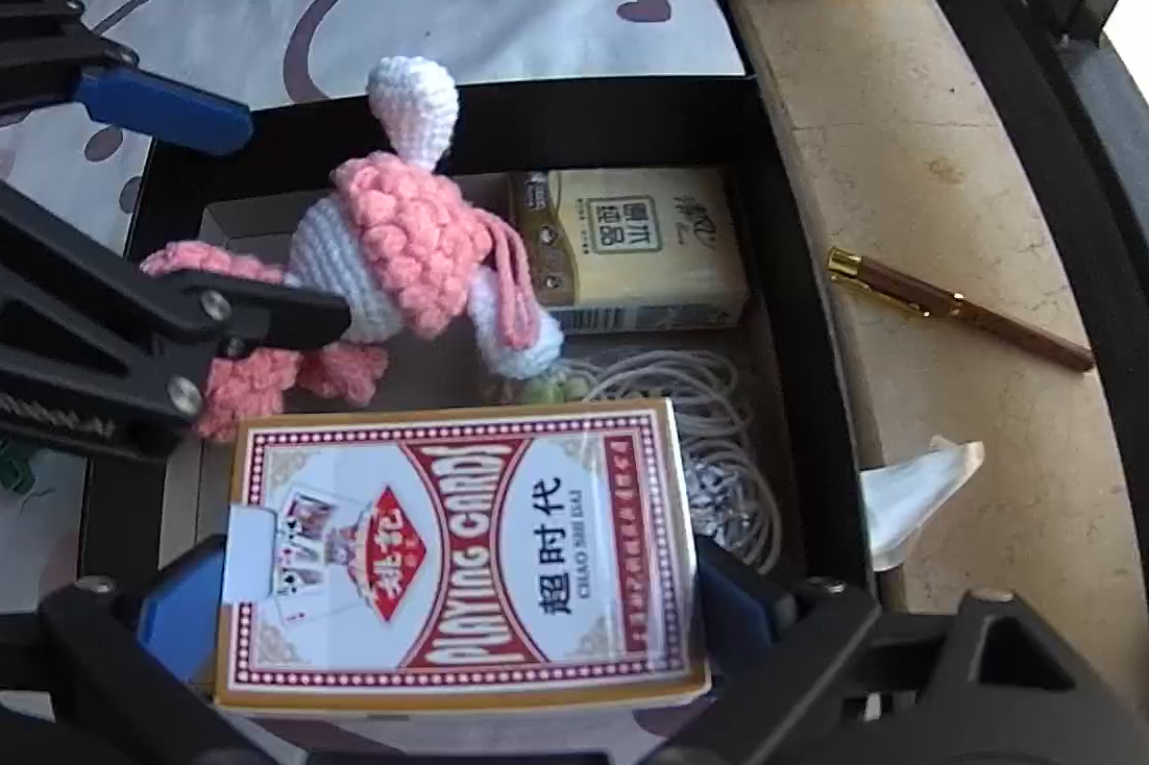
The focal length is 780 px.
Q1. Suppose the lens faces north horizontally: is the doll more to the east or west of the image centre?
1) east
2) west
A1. 2

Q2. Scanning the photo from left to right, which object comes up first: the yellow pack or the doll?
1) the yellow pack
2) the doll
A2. 2

